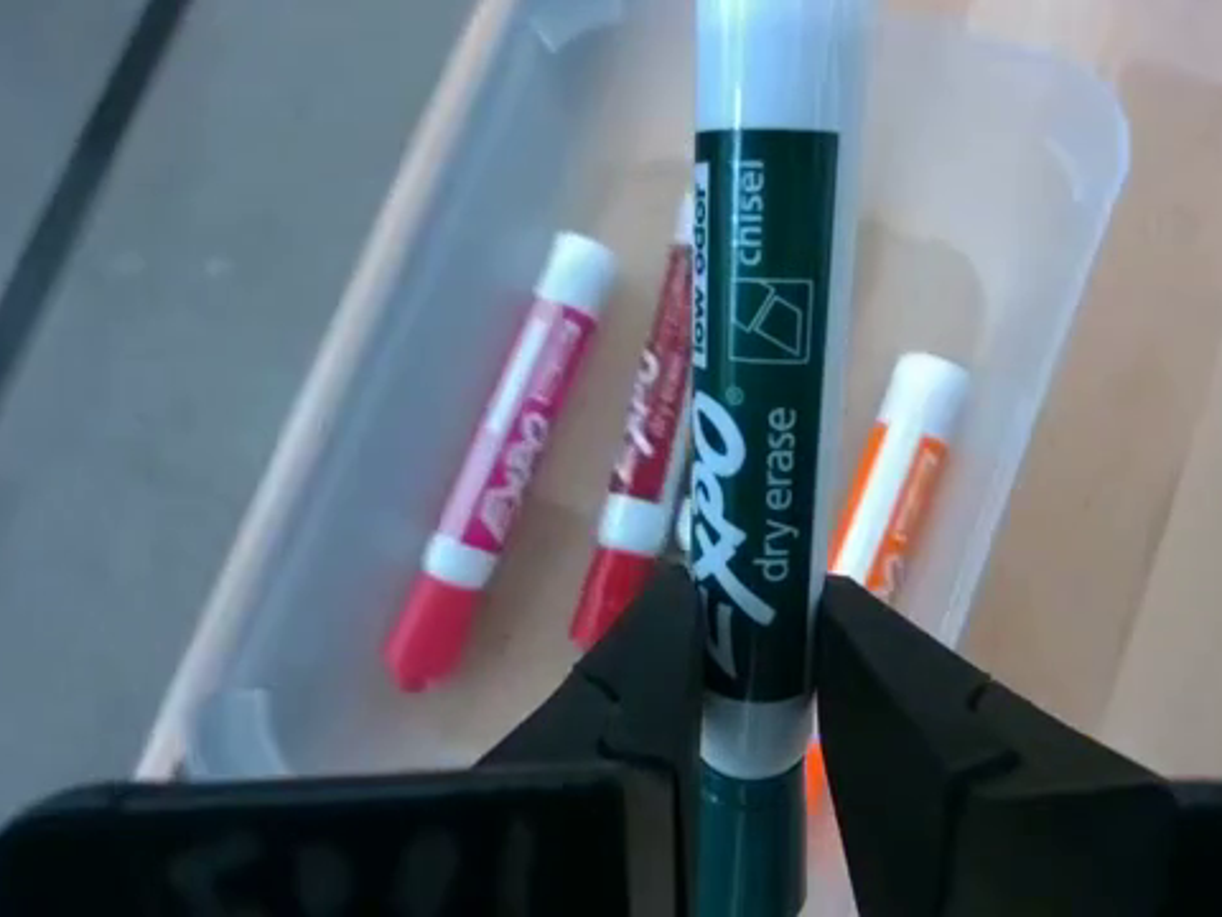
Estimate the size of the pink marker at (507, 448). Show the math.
True span ≈ 12.4 cm
Opposite edges: (408, 688), (592, 243)
Span in pixels = √((592 − 408)² + (688 − 243)²) = 482 px
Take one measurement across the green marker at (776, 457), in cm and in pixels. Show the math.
True span ≈ 1.5 cm
Opposite edges: (696, 456), (834, 459)
Span in pixels = √((834 − 696)² + (459 − 456)²) = 138 px
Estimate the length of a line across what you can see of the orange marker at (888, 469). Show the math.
True span ≈ 1.9 cm
Opposite edges: (863, 460), (934, 487)
Span in pixels = √((934 − 863)² + (487 − 460)²) = 76 px
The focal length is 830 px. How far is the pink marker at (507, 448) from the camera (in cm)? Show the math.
Depth = focal length × true span ÷ span in pixels = 830 × 12.4 ÷ 482 = 21.4 cm
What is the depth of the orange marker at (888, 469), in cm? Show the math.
Depth = focal length × true span ÷ span in pixels = 830 × 1.9 ÷ 76 = 20.8 cm
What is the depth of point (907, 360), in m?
0.208
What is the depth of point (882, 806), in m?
0.075
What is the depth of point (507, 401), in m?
0.212
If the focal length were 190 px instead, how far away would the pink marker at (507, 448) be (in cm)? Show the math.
Depth = focal length × true span ÷ span in pixels = 190 × 12.4 ÷ 482 = 4.9 cm
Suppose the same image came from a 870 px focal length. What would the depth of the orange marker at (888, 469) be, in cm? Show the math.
Depth = focal length × true span ÷ span in pixels = 870 × 1.9 ÷ 76 = 21.8 cm
